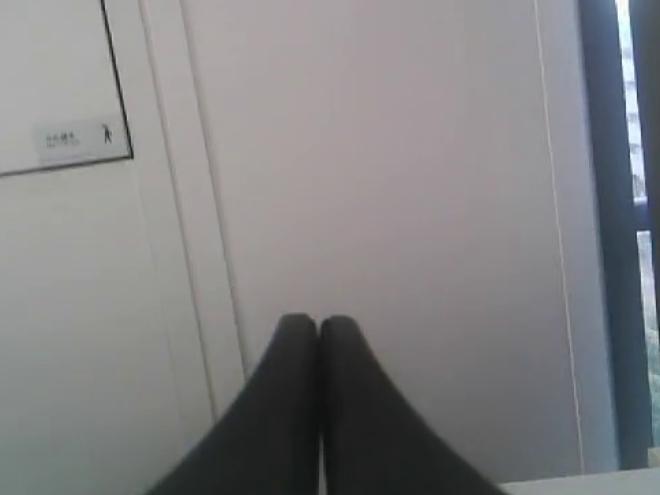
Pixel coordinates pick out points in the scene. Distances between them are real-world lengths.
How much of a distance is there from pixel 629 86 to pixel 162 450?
96.1 centimetres

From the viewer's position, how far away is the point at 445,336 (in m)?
1.137

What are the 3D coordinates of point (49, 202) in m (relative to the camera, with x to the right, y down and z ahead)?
(-0.454, -0.073, 1.079)

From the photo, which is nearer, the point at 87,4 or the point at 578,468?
the point at 87,4

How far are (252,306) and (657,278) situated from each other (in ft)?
2.070

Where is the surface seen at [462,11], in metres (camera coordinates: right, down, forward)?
(0.203, -0.361, 1.010)

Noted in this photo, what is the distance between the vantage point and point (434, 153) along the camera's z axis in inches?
41.88

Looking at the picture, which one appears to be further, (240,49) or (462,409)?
(462,409)

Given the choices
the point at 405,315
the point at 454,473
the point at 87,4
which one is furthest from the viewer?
the point at 405,315

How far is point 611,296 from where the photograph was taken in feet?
3.665

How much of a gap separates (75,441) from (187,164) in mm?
527

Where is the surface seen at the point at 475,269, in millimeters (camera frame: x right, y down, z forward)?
(236, 34, 1110)

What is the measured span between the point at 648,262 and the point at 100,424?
3.061 ft

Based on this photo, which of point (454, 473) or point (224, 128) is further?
point (224, 128)

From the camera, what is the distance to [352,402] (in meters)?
0.088

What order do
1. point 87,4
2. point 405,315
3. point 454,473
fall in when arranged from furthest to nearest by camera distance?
point 405,315
point 87,4
point 454,473

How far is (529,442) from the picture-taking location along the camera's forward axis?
1.180m

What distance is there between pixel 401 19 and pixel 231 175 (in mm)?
362

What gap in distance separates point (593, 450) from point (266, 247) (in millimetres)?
644

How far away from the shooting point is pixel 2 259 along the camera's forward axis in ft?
3.622

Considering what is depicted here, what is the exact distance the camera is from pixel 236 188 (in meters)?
1.077

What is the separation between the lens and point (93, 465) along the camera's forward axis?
1205mm

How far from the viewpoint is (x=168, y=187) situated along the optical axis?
1.075 metres
